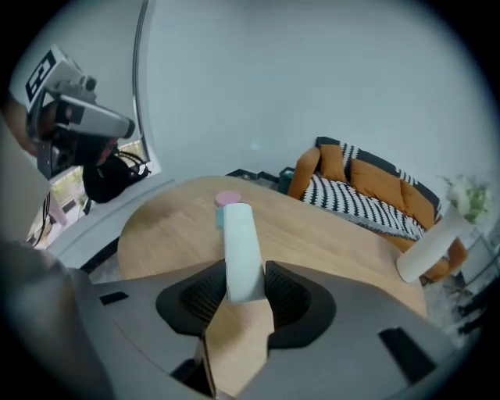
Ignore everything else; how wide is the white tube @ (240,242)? 3.4 cm
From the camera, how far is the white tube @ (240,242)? 11.1 cm
